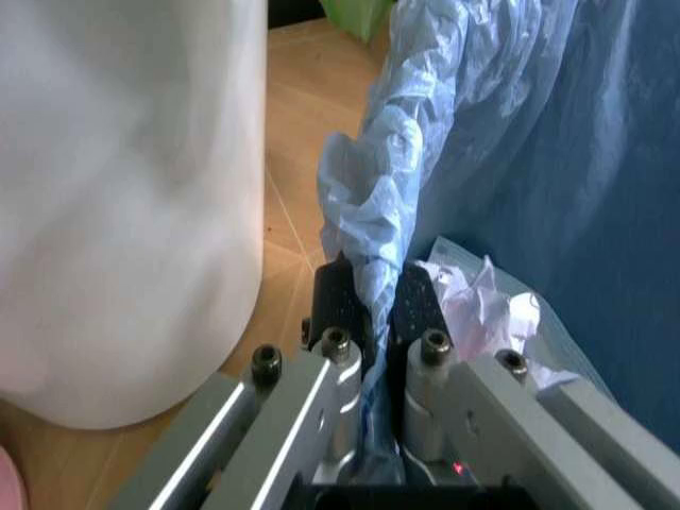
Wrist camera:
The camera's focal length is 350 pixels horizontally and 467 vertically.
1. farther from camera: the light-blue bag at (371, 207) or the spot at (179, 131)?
the spot at (179, 131)
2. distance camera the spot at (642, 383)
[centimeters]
approx. 20.9 centimeters
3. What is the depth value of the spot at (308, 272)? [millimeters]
approx. 524 millimeters
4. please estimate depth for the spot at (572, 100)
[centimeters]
approx. 18.2 centimeters
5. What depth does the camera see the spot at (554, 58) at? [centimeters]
approx. 17.1 centimeters
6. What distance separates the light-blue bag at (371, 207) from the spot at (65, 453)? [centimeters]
approx. 44.4 centimeters
